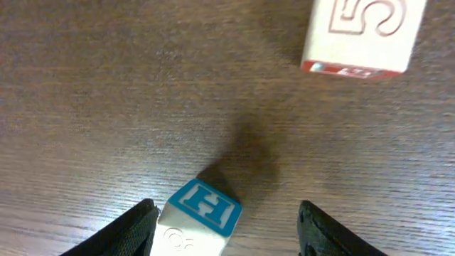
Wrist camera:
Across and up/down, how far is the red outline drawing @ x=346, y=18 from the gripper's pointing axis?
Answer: right 3.8 centimeters, up 7.2 centimeters
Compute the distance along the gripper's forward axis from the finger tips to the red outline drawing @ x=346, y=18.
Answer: approximately 0.7 centimeters
